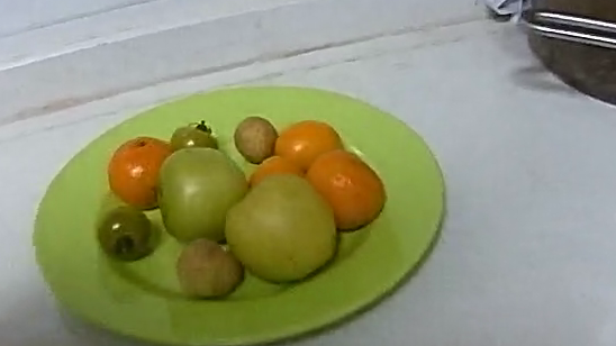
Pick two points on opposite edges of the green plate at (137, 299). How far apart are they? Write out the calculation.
Actual size: about 21.6 cm
Edges: (39, 262), (440, 172)
Size in the image = sqrt((440 - 39)^2 + (262 - 172)^2) = 411 px
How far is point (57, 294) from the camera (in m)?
0.308
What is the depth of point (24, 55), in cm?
47.8
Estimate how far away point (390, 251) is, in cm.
32.8
